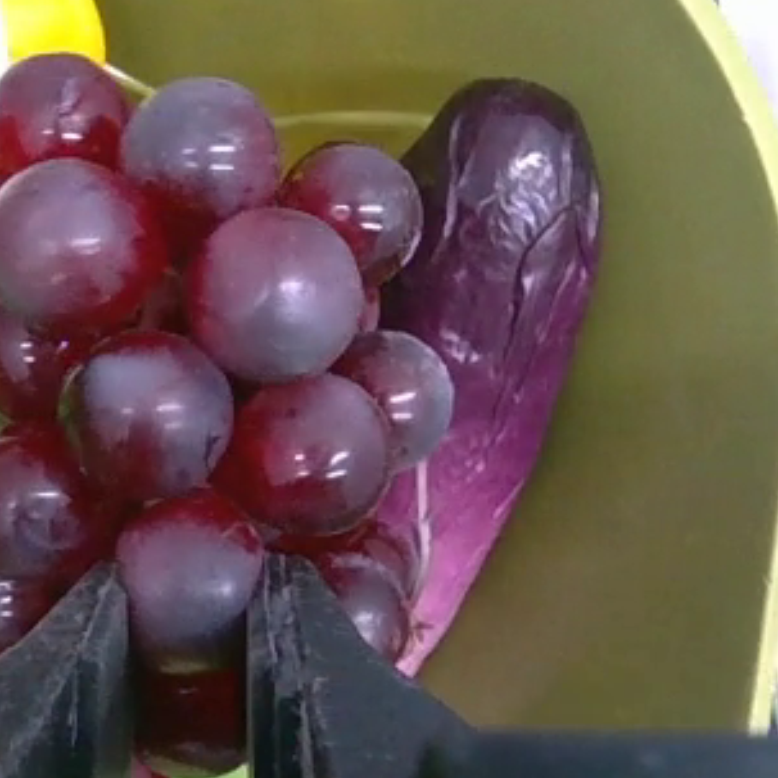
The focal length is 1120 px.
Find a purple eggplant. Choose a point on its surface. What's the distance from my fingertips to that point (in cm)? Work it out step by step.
Where the fingertips would meet: pixel (193, 576), depth: about 14.9 cm
Purple eggplant: pixel (504, 311), depth: about 19.5 cm
Forward = object depth - fingertip depth = 19.5 - 14.9 = 4.6 cm
Right of the fingertips: about 5.2 cm
Down from the fingertips: about -4.1 cm
Total distance = sqrt(forward^2 + right^2 + down^2) = sqrt(4.6^2 + 5.2^2 + (-4.1)^2) = 8.1 cm
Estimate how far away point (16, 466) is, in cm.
14.2
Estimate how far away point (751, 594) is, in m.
0.174
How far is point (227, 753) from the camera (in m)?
0.137
